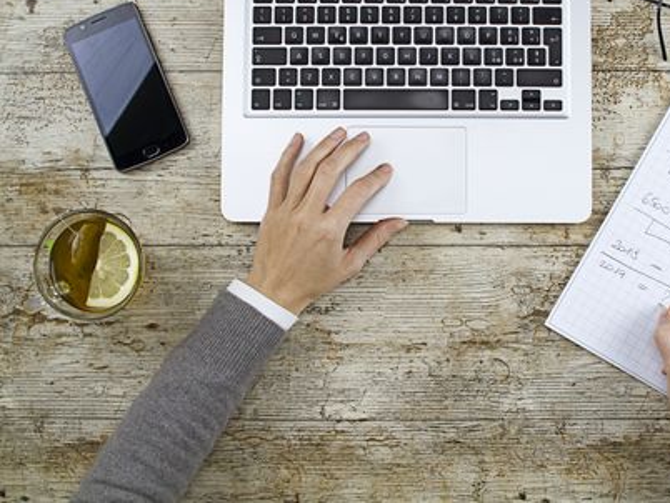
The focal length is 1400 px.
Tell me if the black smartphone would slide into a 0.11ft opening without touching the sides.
No.
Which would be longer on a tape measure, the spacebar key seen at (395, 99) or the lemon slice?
The spacebar key.
